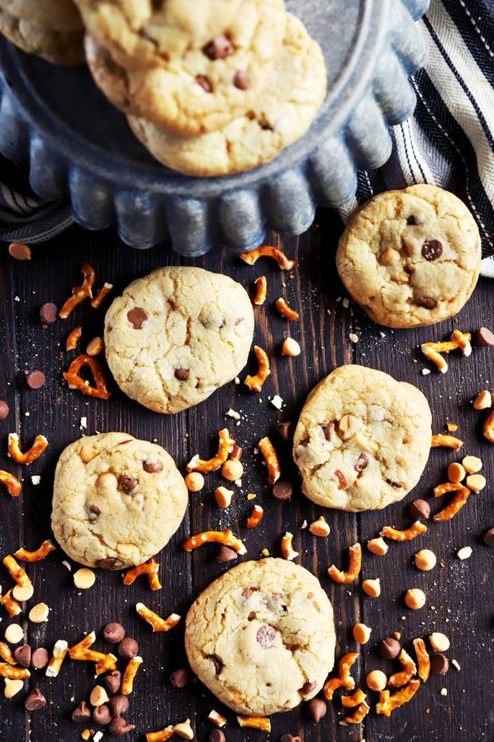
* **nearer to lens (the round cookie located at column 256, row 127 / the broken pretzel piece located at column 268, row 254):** The round cookie.
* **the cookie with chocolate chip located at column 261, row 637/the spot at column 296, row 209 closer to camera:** The spot at column 296, row 209.
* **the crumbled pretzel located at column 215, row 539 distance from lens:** 56cm.
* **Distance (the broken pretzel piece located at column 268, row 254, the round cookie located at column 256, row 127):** 13cm.
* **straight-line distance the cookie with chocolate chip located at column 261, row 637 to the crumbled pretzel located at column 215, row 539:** 5cm.
